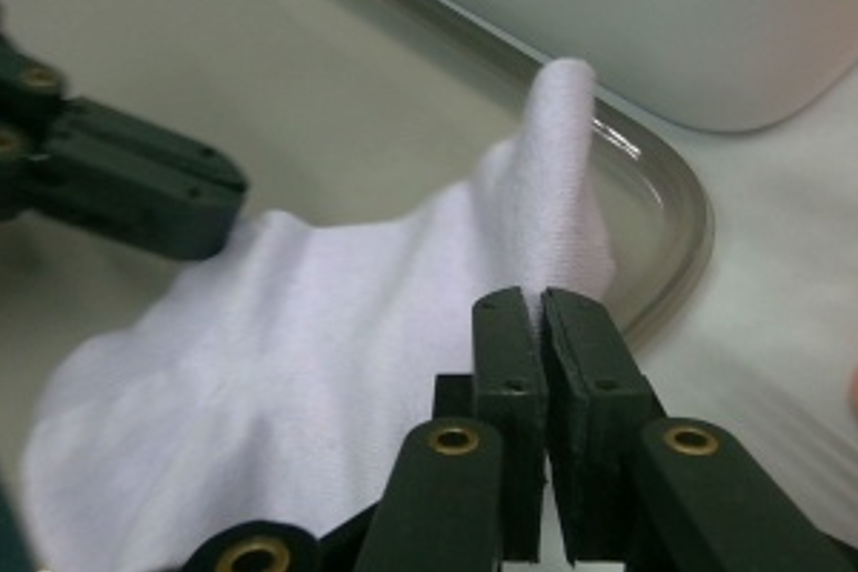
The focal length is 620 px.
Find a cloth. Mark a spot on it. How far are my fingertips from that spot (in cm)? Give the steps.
Where the fingertips would meet: pixel (528, 336), depth ≈ 11.2 cm
Cloth: pixel (230, 413), depth ≈ 12.7 cm
Ahead = object depth - fingertip depth = 12.7 - 11.2 = 1.5 cm
Right of the fingertips ≈ -6.0 cm
Down from the fingertips ≈ 1.7 cm
Straight-line distance = √(ahead² + right² + down²) = √(1.5² + (-6.0)² + 1.7²) = 6.4 cm
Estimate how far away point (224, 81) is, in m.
0.209
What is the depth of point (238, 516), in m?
0.110
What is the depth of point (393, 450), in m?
0.112
